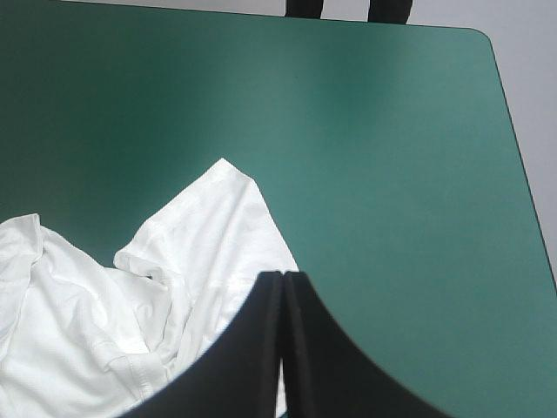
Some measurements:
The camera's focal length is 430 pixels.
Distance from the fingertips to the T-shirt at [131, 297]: 38.2 centimetres.
